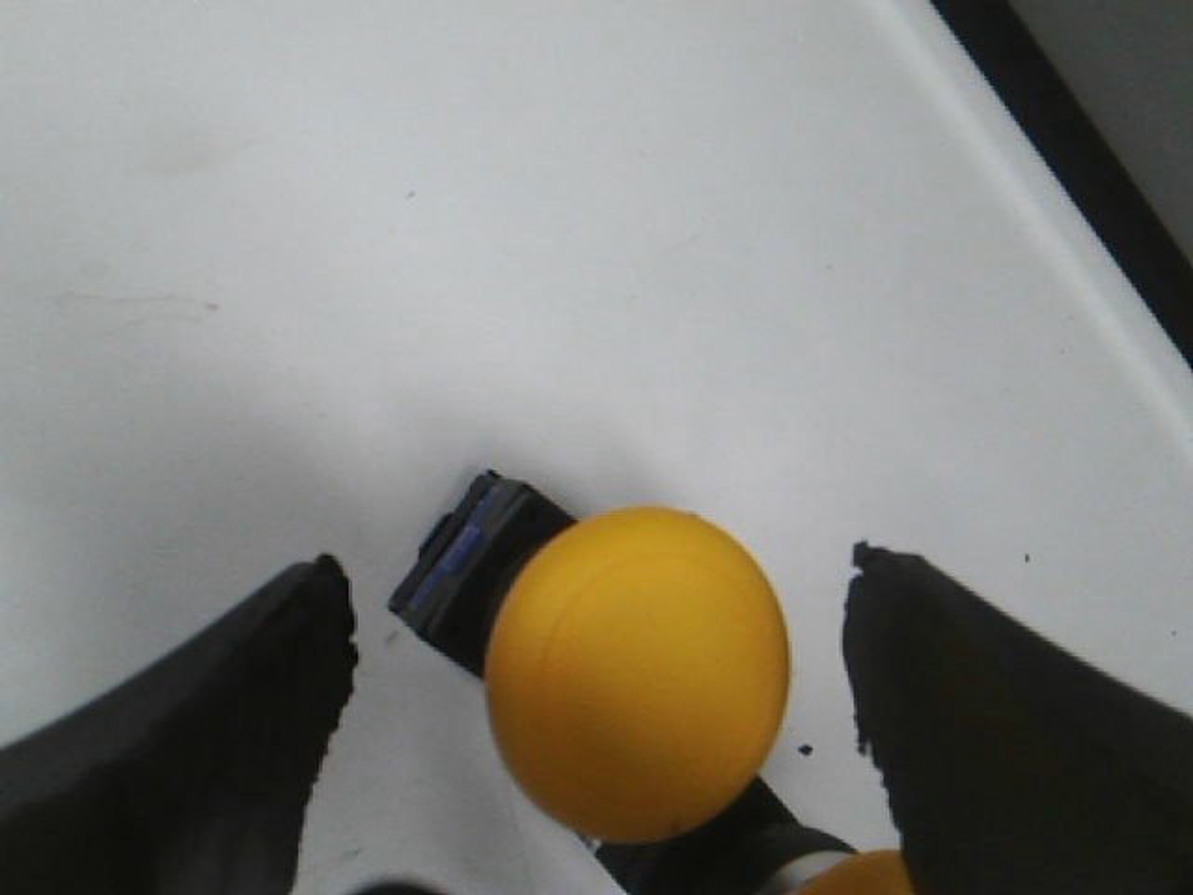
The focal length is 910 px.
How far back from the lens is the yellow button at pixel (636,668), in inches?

4 in.

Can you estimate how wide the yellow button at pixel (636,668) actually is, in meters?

0.04 m.

